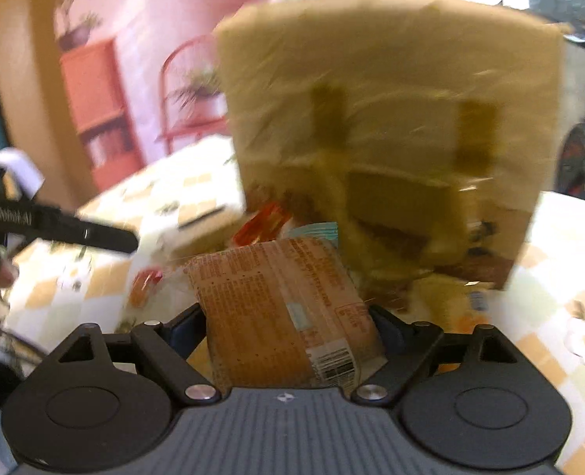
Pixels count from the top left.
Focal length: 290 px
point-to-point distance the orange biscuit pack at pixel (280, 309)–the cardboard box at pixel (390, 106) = 0.157 meters
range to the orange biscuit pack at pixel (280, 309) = 0.117 meters
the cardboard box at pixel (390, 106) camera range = 0.183 meters
